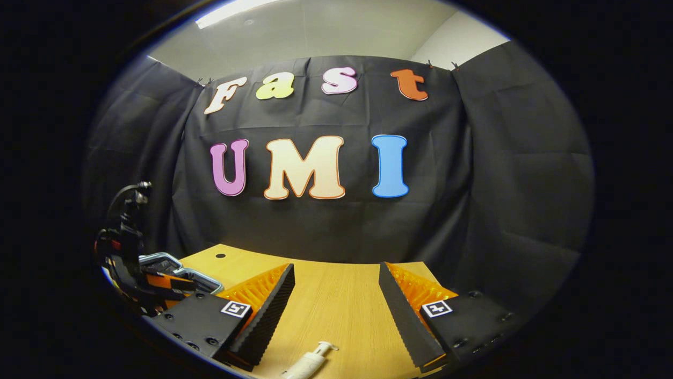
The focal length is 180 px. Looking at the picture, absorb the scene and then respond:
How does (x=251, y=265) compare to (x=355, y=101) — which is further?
(x=355, y=101)

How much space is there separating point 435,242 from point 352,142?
0.672 meters

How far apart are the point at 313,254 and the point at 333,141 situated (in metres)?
0.597

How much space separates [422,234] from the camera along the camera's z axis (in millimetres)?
710

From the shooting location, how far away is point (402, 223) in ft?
2.336

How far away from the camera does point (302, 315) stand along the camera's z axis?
1.146 feet

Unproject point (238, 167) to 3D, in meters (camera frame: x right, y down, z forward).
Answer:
(-0.484, -0.126, 0.746)

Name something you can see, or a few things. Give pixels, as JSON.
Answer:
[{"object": "pump bottle", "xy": [310, 362]}]

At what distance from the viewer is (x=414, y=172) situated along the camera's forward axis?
70.6 centimetres

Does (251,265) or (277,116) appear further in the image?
(277,116)

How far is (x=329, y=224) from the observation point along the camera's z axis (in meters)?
0.746

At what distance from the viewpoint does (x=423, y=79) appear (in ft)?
2.332

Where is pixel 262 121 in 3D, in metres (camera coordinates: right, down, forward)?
(-0.379, -0.393, 0.756)

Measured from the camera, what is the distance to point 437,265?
27.77 inches

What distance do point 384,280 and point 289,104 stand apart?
911 millimetres

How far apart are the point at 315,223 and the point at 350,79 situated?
0.868 m

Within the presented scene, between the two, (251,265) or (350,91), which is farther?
(350,91)

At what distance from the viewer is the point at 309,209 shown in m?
0.748
